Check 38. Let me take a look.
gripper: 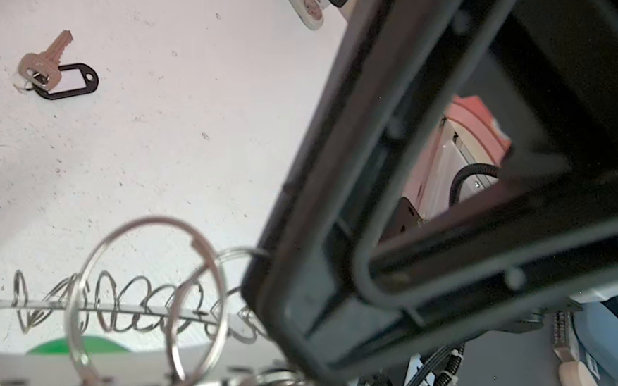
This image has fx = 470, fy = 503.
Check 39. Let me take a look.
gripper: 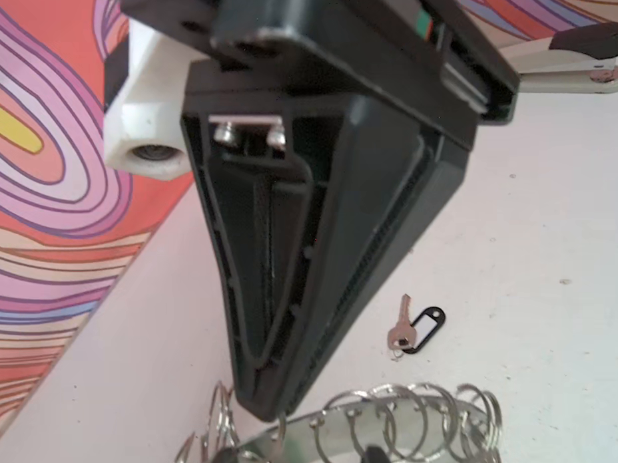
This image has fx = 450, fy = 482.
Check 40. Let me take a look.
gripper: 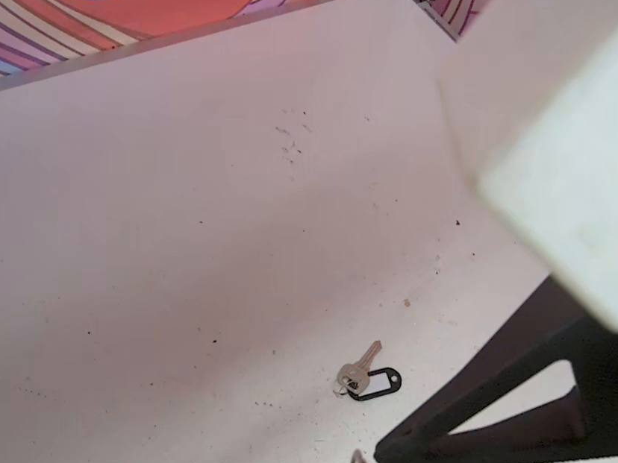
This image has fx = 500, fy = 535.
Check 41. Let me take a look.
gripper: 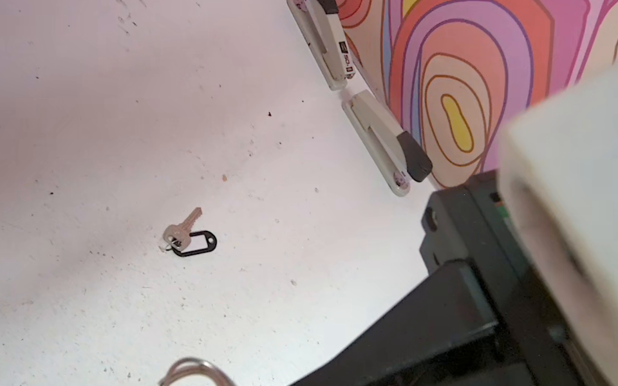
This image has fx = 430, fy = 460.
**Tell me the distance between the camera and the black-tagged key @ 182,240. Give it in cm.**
43.2 centimeters

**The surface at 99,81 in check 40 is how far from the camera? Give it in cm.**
58.3 centimeters

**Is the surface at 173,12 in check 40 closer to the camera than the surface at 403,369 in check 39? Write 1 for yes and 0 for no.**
0

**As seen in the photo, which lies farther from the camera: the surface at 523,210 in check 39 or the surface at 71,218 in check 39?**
The surface at 71,218 in check 39

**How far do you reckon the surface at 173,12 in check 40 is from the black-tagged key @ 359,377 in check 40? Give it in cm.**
46.2 centimeters

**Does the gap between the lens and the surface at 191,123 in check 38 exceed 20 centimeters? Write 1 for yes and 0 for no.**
1

